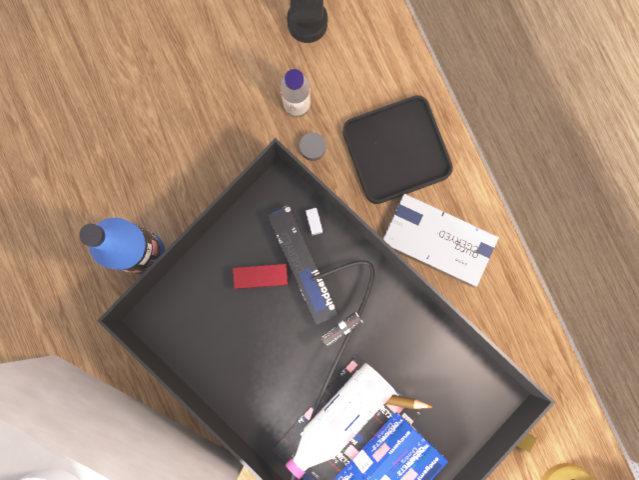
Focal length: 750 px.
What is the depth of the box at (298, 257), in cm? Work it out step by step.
Physical size ≈ 19.9 cm
Endpoints: (278, 210), (326, 319)
Size in pixels = √((326 − 278)² + (319 − 210)²) = 119 px
Depth = focal length × physical size / size in pixels = 750 × 19.9 / 119 = 125.4 cm
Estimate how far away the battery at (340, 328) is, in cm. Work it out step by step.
Physical size ≈ 7.0 cm
Endpoints: (323, 341), (359, 316)
Size in pixels = √((359 − 323)² + (341 − 316)²) = 44 px
Depth = focal length × physical size / size in pixels = 750 × 7.0 / 44 = 119.3 cm
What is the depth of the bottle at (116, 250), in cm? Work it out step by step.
Physical size ≈ 7.3 cm
Endpoints: (109, 267), (130, 222)
Size in pixels = √((130 − 109)² + (267 − 222)²) = 50 px
Depth = focal length × physical size / size in pixels = 750 × 7.3 / 50 = 109.5 cm
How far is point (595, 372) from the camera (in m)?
2.06
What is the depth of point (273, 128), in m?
1.32
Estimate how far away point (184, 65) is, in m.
1.33
